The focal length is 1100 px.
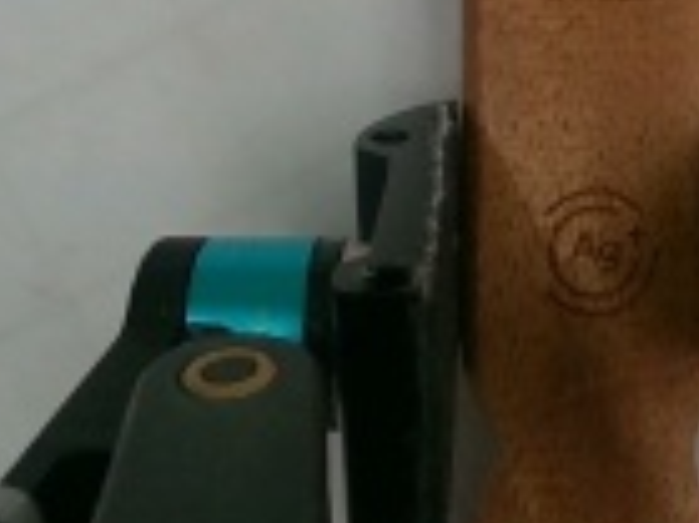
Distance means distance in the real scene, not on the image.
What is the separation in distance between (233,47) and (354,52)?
1.2 centimetres

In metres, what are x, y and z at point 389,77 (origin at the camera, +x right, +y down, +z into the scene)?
(0.004, -0.019, 0.112)

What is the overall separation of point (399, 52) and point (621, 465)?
0.048m

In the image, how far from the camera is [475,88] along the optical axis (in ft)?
0.291

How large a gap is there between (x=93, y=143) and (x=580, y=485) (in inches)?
2.38

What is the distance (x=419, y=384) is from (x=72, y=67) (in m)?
0.063

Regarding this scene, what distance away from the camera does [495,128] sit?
8.8 centimetres

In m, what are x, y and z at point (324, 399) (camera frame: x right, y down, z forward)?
(-0.001, 0.008, 0.065)

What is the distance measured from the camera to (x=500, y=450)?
89 mm

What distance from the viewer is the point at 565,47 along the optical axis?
3.42 inches

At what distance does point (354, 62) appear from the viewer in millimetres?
112

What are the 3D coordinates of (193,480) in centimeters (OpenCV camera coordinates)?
(-0.8, 1.1, 5.9)

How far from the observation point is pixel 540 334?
0.088m

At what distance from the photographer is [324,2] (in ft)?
0.367

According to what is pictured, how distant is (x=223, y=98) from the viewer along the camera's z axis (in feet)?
0.373

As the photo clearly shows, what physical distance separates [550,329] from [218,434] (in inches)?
1.37

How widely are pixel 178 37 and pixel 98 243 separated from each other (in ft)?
0.074

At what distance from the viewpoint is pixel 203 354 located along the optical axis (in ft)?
0.226
